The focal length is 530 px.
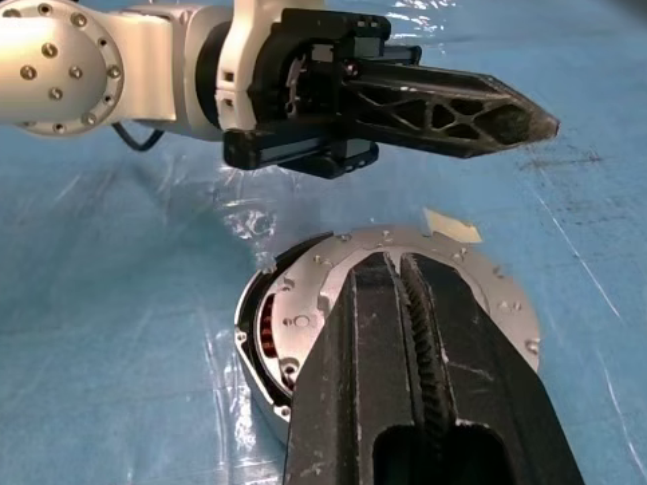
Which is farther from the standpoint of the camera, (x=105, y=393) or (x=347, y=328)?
(x=105, y=393)

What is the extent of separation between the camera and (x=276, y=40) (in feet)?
0.628

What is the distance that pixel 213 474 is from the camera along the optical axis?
7.39 inches

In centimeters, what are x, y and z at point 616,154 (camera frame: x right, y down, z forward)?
(18.9, -5.6, 33.2)

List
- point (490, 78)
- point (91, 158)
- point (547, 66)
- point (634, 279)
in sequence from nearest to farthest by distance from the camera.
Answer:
point (490, 78) < point (634, 279) < point (91, 158) < point (547, 66)

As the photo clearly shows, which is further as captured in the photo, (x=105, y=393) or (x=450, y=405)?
(x=105, y=393)

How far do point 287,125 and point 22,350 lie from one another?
0.151 meters

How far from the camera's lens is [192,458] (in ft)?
0.631

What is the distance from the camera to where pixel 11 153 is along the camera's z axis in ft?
1.098

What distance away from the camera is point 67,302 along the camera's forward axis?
0.246 meters

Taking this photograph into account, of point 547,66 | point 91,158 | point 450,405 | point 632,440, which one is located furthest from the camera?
point 547,66

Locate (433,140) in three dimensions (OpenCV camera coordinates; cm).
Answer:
(3.9, -3.6, 18.5)

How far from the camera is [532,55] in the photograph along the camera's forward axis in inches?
17.48

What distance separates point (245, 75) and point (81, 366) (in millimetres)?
135

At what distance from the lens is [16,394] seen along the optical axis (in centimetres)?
21.1

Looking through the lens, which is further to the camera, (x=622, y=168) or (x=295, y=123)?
(x=622, y=168)

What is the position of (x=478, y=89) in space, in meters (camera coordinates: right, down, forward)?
(0.051, -0.050, 0.170)

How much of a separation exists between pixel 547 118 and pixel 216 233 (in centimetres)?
17.4

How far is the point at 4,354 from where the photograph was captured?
0.738ft

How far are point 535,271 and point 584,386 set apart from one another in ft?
0.208

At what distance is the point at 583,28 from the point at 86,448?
1.731ft

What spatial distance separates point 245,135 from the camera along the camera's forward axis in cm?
16.4

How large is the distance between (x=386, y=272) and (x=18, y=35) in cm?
18.7
